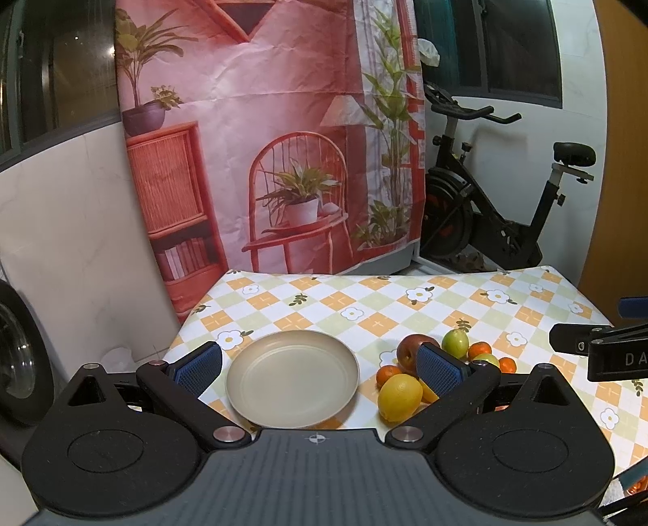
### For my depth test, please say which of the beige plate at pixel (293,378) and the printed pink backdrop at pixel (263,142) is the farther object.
The printed pink backdrop

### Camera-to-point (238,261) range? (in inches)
39 inches

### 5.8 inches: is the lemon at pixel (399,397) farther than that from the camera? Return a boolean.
True

